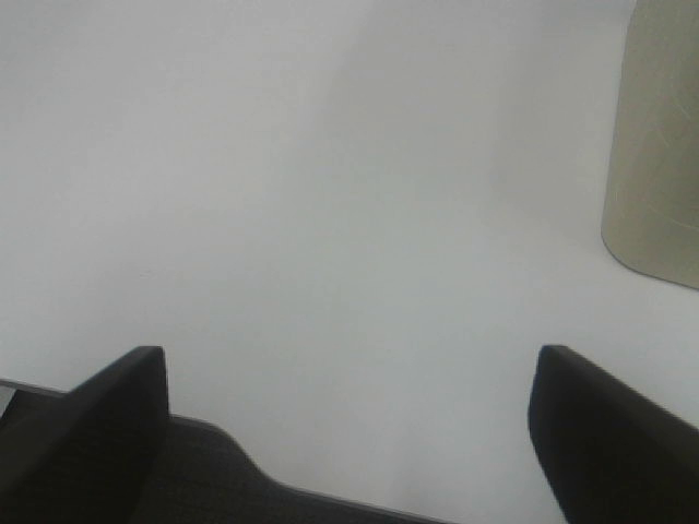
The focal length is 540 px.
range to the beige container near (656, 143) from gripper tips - 29.6 cm
